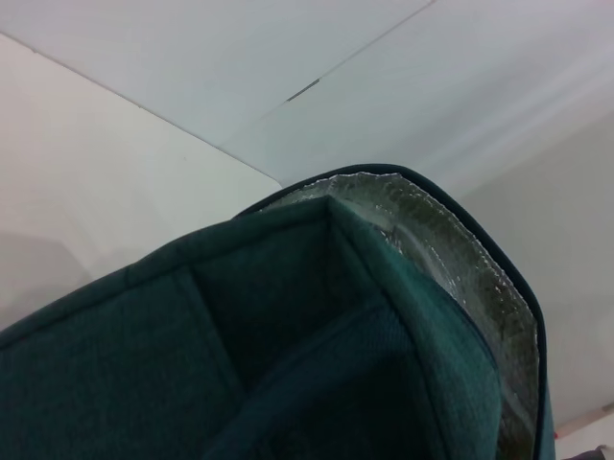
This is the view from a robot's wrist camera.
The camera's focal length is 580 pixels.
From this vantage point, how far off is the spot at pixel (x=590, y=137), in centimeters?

160.8 centimeters

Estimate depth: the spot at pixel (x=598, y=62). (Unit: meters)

1.058 meters

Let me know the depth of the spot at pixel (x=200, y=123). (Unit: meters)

0.624 meters

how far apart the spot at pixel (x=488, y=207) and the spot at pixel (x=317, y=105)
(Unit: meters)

1.102 meters

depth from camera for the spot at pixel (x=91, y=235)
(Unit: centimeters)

38.3 centimeters

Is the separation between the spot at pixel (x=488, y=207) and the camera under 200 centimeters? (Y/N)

Y

